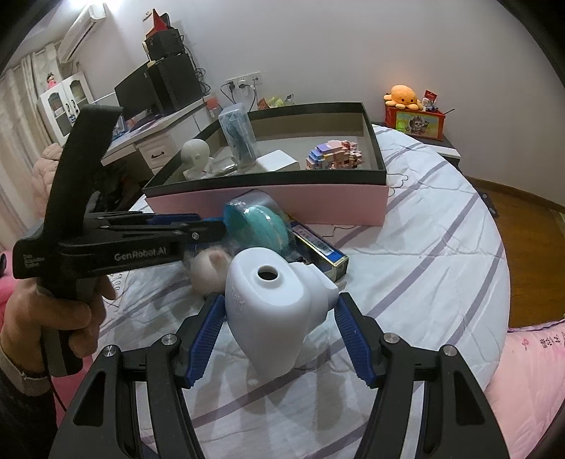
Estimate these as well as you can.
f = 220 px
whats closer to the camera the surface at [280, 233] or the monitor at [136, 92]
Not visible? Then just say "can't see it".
The surface at [280, 233].
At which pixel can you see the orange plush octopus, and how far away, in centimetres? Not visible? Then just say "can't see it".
[402, 96], 76.4 centimeters
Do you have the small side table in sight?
Yes.
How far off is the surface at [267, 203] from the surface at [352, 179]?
Roughly 7.3 centimeters.
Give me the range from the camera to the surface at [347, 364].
Roughly 11.8 centimeters.
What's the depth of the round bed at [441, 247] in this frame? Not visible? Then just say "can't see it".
Roughly 15.4 centimeters.
